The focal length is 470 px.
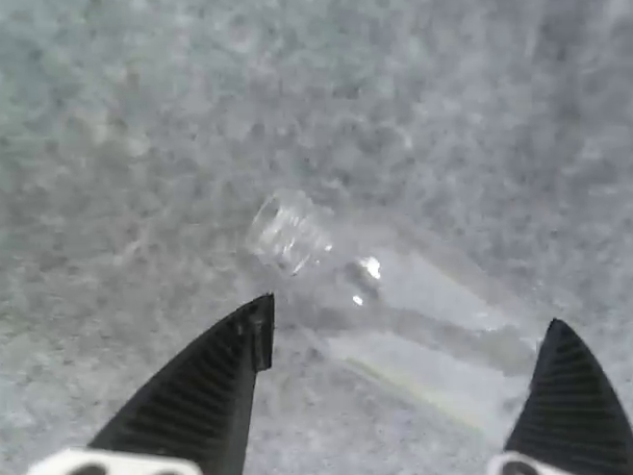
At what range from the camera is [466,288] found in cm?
15.1

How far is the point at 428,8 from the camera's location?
11.4 cm

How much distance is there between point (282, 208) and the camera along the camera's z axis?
0.442ft

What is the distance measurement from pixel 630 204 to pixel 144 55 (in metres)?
0.145

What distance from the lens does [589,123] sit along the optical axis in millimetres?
130

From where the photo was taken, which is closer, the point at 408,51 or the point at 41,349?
the point at 408,51

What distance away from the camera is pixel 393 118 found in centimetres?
12.5

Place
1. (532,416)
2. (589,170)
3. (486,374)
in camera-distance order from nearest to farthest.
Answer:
(532,416), (589,170), (486,374)

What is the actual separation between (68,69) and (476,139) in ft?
0.346

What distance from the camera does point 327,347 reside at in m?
0.159

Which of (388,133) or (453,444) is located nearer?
(388,133)

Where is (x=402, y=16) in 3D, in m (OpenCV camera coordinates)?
(0.021, -0.054, 0.114)

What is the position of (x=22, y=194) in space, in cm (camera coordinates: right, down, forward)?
(-7.7, -1.1, 12.5)

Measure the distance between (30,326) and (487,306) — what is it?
143mm

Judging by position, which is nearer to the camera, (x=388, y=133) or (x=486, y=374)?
(x=388, y=133)

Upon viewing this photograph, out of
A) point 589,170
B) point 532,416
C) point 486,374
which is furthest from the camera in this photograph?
point 486,374

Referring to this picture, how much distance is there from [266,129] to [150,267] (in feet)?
0.175

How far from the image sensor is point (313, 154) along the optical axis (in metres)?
0.128

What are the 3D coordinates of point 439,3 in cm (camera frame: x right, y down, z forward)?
(3.0, -5.7, 11.4)

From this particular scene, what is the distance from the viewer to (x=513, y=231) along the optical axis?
0.144m

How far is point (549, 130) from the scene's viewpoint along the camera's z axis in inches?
5.12

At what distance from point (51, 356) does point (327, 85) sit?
119 mm

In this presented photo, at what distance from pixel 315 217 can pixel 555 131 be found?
0.234 ft
